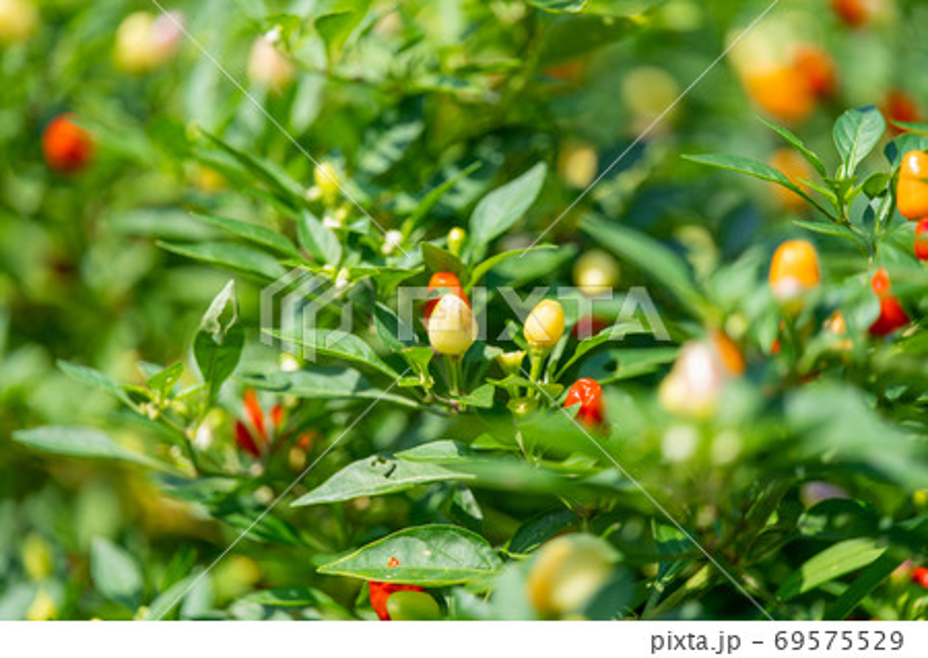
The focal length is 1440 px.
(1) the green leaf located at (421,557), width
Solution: 1.7 centimetres
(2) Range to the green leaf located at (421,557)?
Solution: 40.3 centimetres
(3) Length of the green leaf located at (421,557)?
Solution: 5.0 centimetres
